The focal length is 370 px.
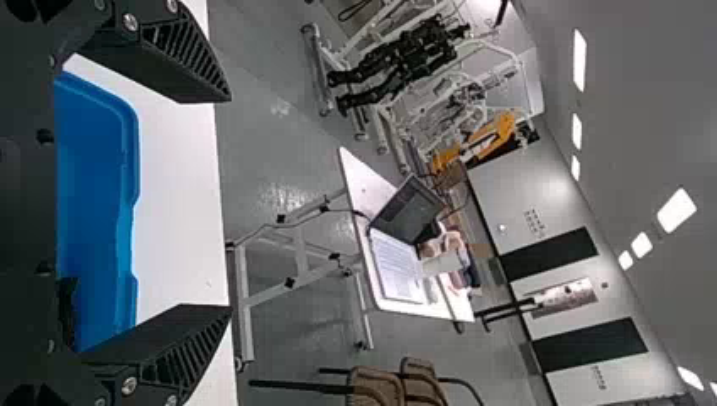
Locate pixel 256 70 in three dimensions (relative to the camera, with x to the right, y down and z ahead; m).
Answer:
(-0.748, -0.909, 2.535)

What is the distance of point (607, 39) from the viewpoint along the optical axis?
158.47 inches

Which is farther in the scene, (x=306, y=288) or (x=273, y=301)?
(x=306, y=288)

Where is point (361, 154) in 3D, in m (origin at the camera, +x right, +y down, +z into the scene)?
(-0.032, -0.467, 3.688)

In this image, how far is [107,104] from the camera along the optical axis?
0.396 m

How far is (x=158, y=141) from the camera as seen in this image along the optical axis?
52.6 centimetres

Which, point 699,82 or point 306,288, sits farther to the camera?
point 699,82

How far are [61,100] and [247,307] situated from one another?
3.952 feet

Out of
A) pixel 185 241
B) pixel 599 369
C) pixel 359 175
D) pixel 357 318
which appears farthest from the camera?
pixel 599 369

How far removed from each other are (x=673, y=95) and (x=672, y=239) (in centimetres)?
233.3

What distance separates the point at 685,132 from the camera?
3.365m

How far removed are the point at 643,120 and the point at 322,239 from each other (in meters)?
3.955

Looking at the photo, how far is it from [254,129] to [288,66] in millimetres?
1018

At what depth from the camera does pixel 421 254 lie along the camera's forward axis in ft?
5.306

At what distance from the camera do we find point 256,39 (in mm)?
2711

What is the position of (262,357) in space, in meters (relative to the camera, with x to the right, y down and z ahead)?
(-0.430, 0.666, 1.555)

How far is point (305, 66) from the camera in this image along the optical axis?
10.964 ft

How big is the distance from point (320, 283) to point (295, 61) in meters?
2.002

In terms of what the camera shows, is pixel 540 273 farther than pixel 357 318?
Yes

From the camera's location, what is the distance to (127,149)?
396mm

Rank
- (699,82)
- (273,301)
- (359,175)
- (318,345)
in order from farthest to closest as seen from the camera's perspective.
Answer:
(699,82), (318,345), (273,301), (359,175)

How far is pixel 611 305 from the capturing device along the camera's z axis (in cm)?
758.8

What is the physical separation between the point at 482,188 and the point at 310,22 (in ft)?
18.201
